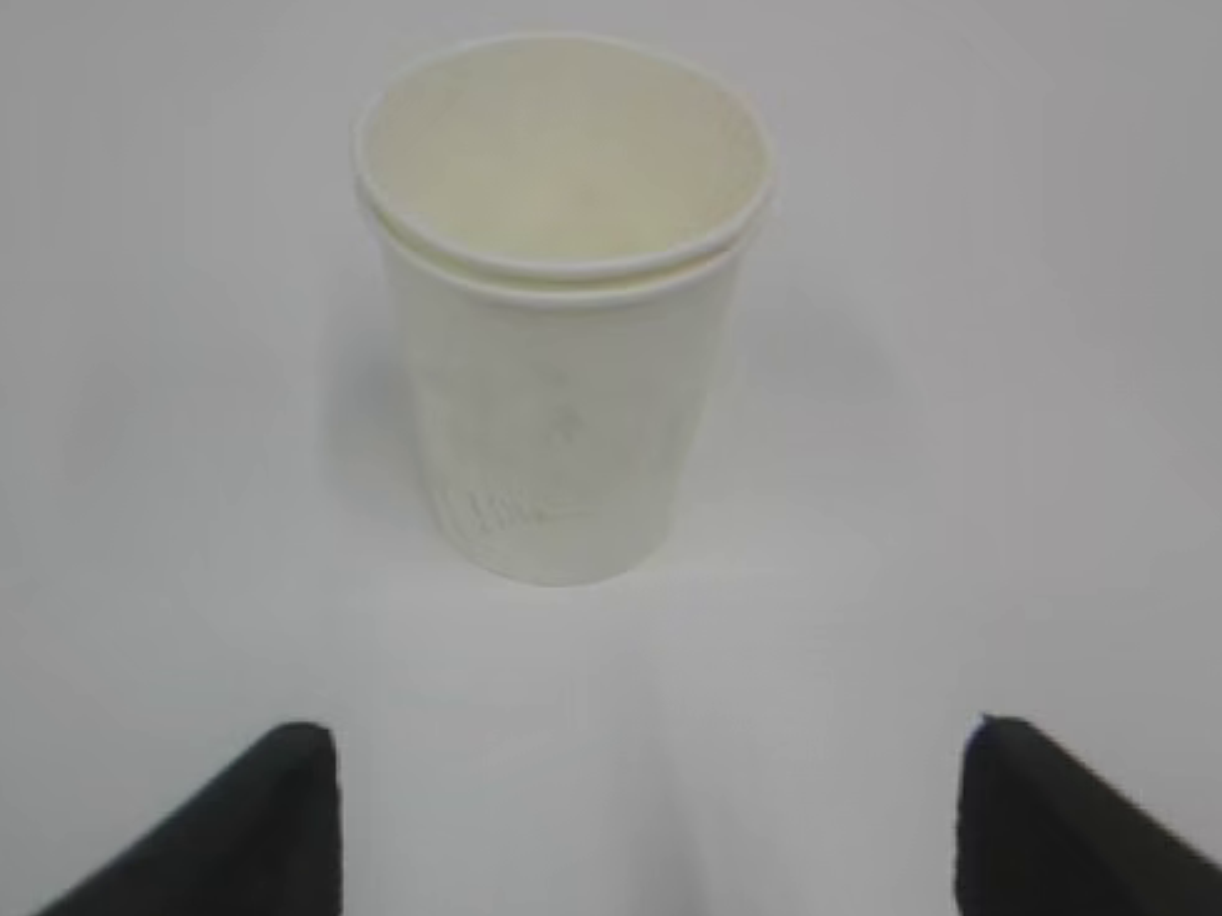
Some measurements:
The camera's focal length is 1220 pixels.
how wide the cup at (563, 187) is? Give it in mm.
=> about 63 millimeters
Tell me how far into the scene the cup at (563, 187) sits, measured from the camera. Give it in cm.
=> about 25.1 centimeters
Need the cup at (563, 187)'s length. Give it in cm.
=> about 10.3 centimeters
